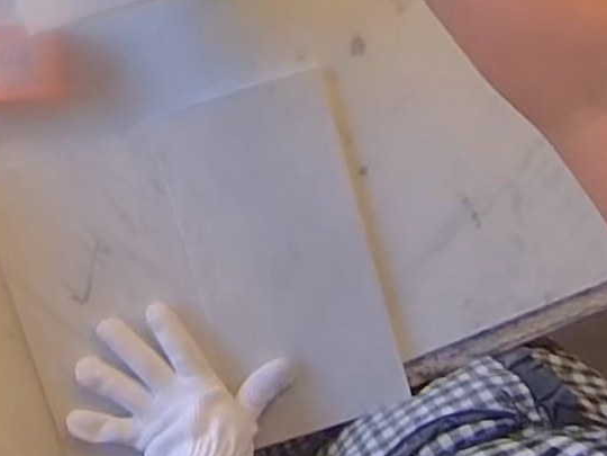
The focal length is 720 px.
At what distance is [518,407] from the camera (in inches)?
22.04

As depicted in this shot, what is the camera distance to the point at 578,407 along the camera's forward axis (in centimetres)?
55.9

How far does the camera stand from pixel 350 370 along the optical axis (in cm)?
63.7

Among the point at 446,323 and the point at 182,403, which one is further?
the point at 446,323

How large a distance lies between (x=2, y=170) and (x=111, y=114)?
0.100m

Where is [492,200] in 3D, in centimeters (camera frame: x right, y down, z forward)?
(16.8, -2.4, 65.7)

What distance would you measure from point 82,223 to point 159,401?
0.163 meters

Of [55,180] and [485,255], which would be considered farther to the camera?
[485,255]

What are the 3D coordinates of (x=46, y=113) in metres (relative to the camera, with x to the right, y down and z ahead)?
(-0.207, -0.093, 0.569)

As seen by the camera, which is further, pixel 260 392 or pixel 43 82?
pixel 260 392

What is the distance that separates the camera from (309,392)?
631mm

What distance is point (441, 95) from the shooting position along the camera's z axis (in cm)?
63.4

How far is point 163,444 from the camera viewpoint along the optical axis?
59.2 cm

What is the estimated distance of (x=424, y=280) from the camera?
66.3 cm

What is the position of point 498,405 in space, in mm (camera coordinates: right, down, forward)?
(147, 135, 564)

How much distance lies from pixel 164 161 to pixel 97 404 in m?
0.213

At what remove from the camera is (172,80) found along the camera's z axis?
1.900 feet

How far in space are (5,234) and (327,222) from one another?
270 millimetres

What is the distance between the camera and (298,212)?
61.6 centimetres

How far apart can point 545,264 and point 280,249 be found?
0.792 ft

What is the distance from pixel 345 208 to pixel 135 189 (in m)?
0.178
